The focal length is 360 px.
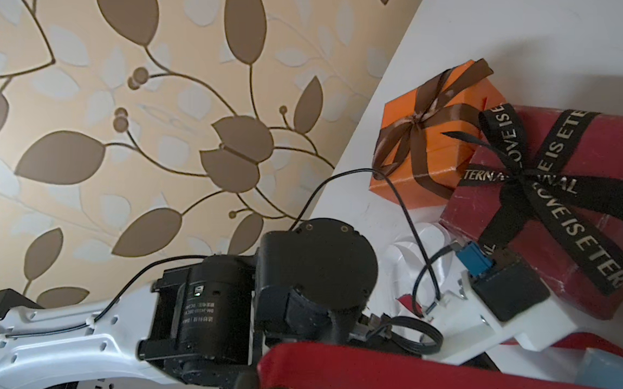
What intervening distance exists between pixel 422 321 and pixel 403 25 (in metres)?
0.706

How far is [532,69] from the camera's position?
0.476m

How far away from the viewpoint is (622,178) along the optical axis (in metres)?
0.300

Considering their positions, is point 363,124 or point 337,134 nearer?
point 363,124

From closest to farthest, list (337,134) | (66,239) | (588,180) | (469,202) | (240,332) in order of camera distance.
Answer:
(240,332), (588,180), (469,202), (66,239), (337,134)

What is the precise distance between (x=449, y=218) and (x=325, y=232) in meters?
0.202

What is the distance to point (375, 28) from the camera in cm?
80.1

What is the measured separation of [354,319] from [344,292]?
0.70 inches

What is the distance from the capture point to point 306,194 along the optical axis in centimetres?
87.2

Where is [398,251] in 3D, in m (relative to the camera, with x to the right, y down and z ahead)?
(0.116, 0.074, 0.537)

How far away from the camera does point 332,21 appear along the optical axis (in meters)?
0.757

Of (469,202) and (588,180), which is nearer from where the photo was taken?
(588,180)

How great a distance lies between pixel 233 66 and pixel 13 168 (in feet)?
1.499

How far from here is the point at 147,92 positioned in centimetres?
65.5

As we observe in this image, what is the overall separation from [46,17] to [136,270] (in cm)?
49.4

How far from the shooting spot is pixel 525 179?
346 millimetres

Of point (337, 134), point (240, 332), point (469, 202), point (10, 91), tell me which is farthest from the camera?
point (337, 134)

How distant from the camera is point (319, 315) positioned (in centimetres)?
22.5

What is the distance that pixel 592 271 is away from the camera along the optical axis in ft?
0.960

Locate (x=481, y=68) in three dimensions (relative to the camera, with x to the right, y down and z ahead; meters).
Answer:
(0.190, -0.136, 0.455)

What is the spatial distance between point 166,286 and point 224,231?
1.768 feet

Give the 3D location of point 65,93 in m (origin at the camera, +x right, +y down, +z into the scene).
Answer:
(-0.451, -0.171, 0.597)

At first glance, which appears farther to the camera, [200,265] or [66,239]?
[66,239]
